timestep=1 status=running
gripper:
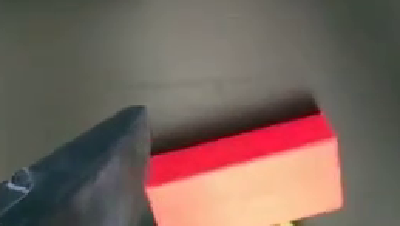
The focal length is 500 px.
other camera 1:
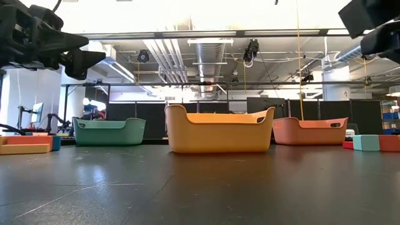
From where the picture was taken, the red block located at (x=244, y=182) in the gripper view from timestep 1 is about 158mm away.
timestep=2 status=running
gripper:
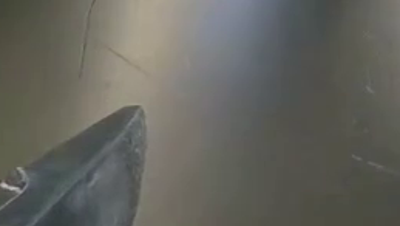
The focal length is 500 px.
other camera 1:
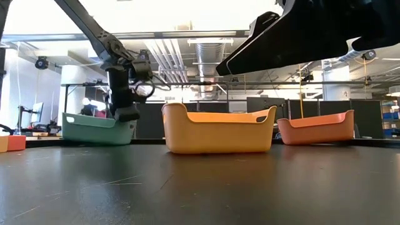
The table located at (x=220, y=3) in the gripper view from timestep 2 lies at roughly 251mm from the camera.
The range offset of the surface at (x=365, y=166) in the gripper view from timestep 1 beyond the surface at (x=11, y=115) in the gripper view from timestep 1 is 28mm.
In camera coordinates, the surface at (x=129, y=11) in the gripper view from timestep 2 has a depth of 236mm.
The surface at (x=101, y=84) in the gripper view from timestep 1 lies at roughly 153mm from the camera.
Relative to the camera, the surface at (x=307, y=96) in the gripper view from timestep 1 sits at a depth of 163mm.
